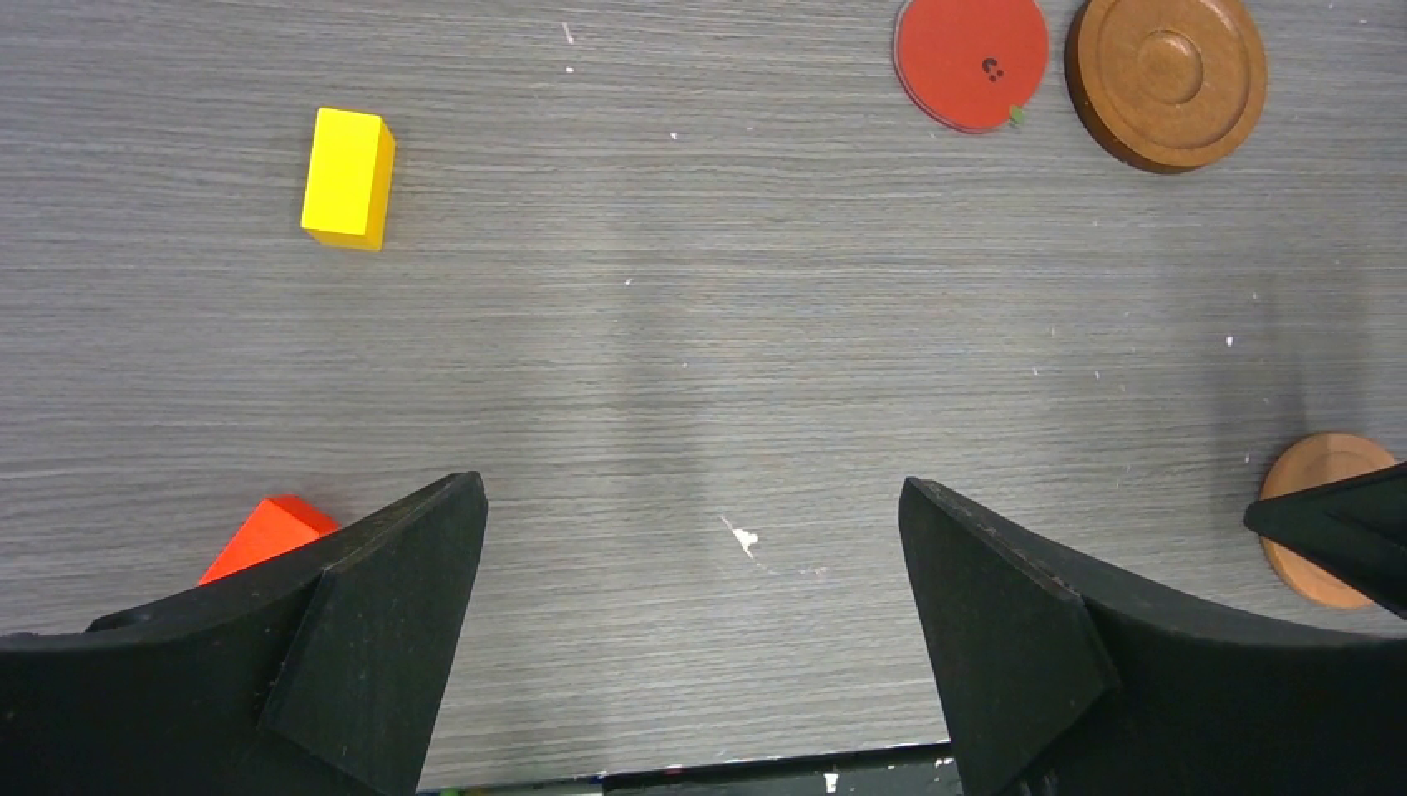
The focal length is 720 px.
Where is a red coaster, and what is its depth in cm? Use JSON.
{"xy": [969, 42], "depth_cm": 35.8}
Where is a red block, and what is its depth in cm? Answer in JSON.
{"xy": [286, 523], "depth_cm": 27.4}
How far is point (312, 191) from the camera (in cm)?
28.4
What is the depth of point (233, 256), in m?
0.301
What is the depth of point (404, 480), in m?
0.306
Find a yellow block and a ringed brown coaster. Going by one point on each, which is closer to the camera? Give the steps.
Yellow block: at (354, 145), depth ≈ 28.7 cm
Ringed brown coaster: at (1165, 58), depth ≈ 37.0 cm
Depths: 28.7 < 37.0
Closer to the camera: yellow block
